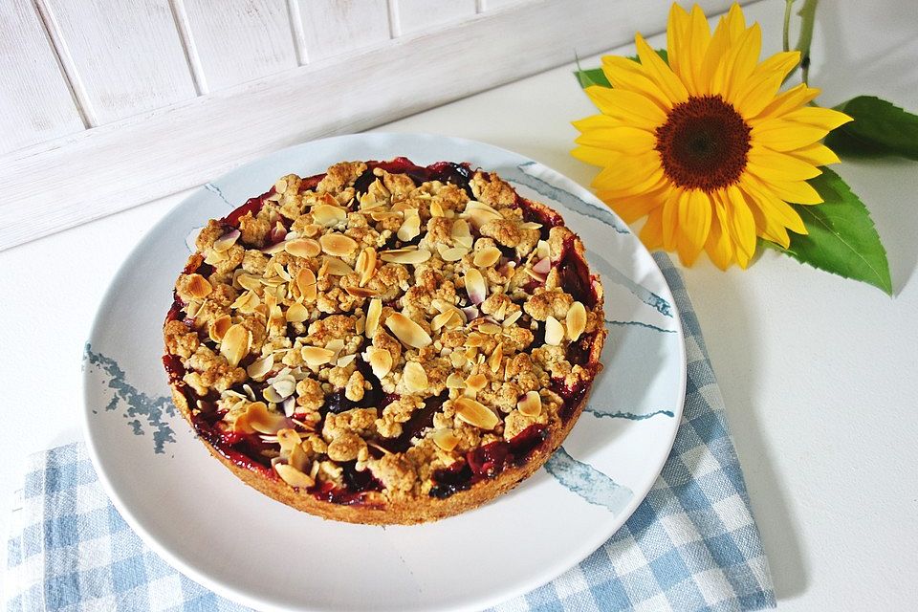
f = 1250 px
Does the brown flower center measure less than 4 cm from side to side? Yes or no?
No
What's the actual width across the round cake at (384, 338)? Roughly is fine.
Approximately 23 cm
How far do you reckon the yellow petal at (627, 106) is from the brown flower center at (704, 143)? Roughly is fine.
Approximately 5 cm
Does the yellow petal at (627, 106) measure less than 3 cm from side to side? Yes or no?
Yes
